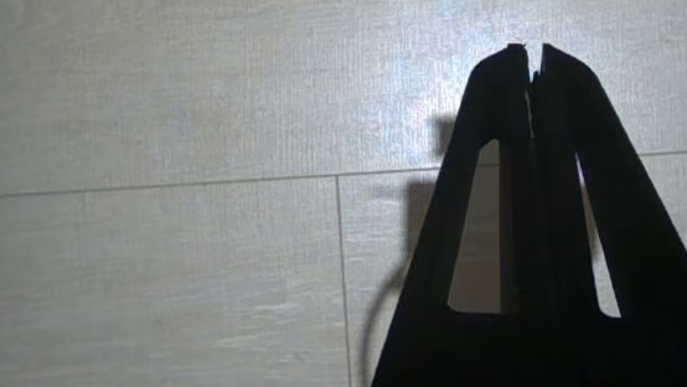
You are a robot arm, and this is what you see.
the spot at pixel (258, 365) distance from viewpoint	61.9 centimetres.
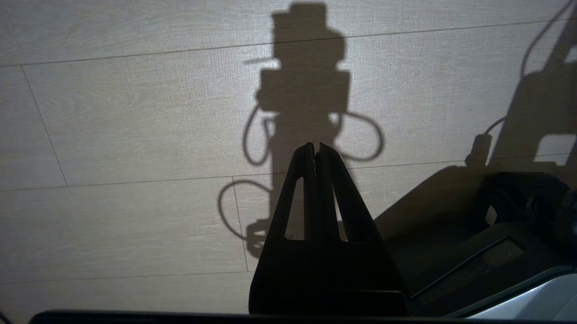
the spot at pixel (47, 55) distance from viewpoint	42.4 centimetres.
